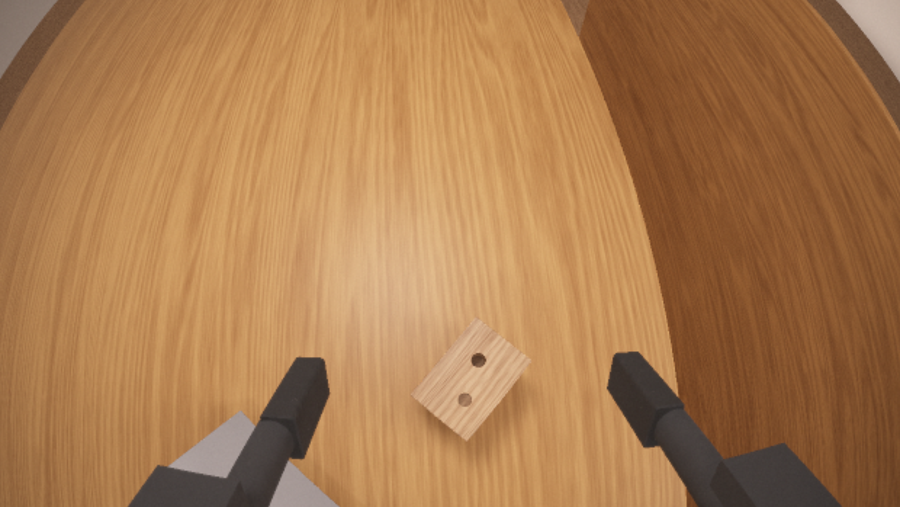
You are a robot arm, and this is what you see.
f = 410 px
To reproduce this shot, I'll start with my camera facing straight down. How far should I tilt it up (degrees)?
23
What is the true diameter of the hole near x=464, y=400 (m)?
0.01
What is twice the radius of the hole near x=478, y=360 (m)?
0.01
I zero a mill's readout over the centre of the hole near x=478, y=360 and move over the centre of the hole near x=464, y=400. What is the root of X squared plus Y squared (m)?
0.03
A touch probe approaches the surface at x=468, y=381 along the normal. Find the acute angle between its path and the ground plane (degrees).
90
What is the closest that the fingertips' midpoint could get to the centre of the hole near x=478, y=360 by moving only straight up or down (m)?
0.03
